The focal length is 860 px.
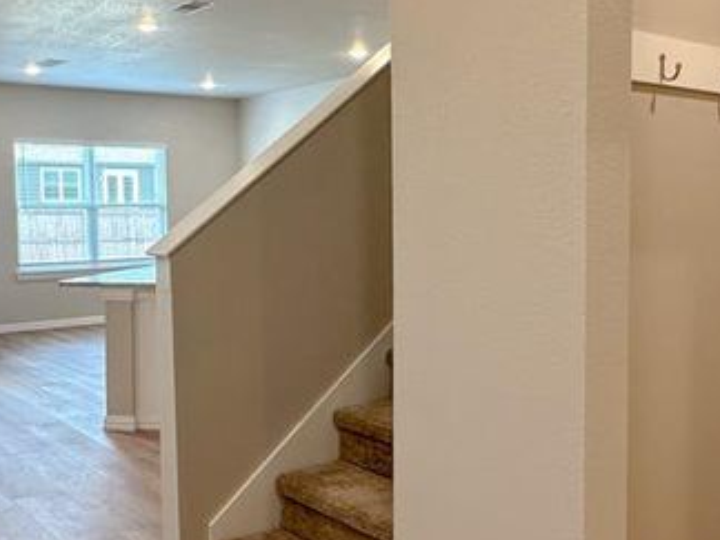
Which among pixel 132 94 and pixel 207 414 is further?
pixel 132 94

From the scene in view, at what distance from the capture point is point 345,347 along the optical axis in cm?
288

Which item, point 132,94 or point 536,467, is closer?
point 536,467

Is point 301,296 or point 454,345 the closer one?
point 454,345

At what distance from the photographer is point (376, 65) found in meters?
2.80

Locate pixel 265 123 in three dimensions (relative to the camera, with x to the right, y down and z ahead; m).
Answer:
(-1.08, -1.66, 9.71)

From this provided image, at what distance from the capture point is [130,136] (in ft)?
30.7

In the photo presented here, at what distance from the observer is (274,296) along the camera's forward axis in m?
2.68

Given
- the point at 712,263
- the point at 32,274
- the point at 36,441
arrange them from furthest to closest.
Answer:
the point at 32,274, the point at 36,441, the point at 712,263

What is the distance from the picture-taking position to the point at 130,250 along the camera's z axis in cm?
964

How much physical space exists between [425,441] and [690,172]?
1070mm

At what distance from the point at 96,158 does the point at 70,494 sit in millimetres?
6186

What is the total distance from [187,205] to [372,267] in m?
7.27

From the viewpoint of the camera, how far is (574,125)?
4.63 ft

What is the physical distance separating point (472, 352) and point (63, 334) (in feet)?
24.9

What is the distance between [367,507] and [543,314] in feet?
3.82

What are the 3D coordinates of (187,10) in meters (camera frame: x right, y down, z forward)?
(-1.12, -1.69, 5.57)

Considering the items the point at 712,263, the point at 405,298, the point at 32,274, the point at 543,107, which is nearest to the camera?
the point at 543,107

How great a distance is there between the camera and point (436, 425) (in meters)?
1.72

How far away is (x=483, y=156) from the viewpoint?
5.16 ft

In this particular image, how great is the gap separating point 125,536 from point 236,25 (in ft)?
13.1

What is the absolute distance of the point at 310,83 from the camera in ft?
28.8

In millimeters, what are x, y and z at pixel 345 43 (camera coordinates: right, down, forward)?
(-119, -1798, 6791)
